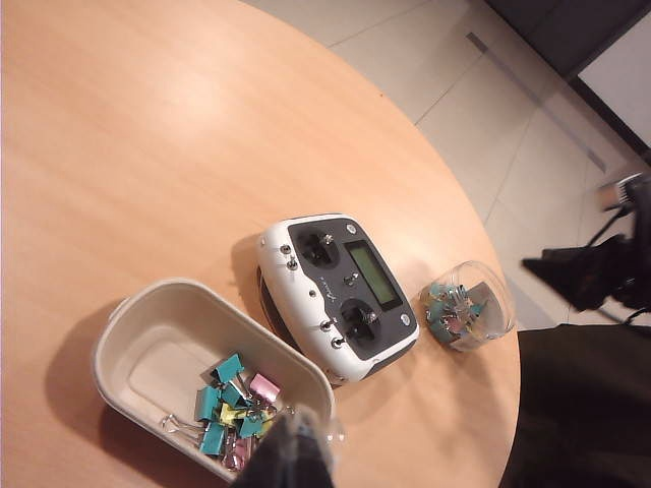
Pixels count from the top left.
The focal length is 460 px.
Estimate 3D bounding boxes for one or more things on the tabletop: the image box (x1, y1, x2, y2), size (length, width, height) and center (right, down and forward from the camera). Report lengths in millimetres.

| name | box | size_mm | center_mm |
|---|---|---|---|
| beige plastic container | [93, 279, 334, 481] | [182, 111, 51] | [-88, 115, 365] |
| white remote controller | [257, 214, 419, 384] | [166, 145, 62] | [9, 54, 473] |

